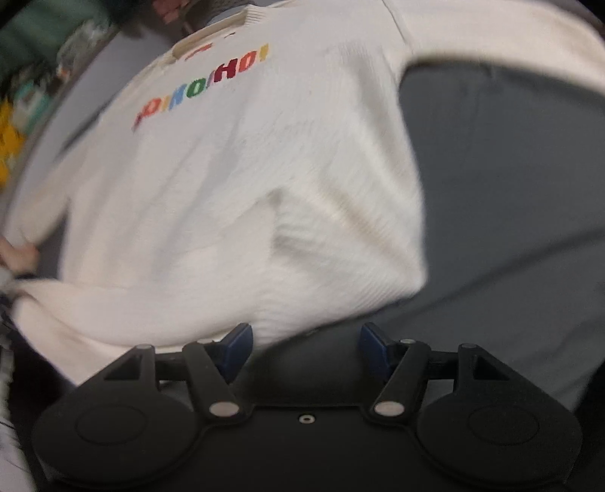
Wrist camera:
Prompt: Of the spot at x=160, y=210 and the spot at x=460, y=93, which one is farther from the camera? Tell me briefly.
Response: The spot at x=160, y=210.

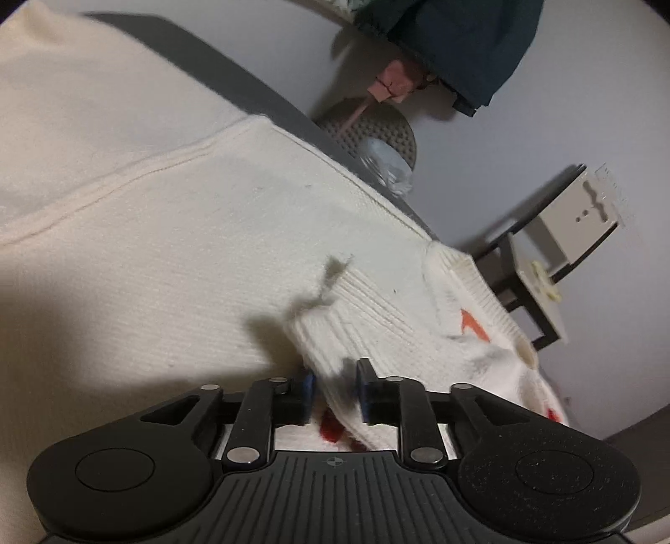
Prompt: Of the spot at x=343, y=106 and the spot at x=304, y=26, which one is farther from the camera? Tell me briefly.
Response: The spot at x=343, y=106.

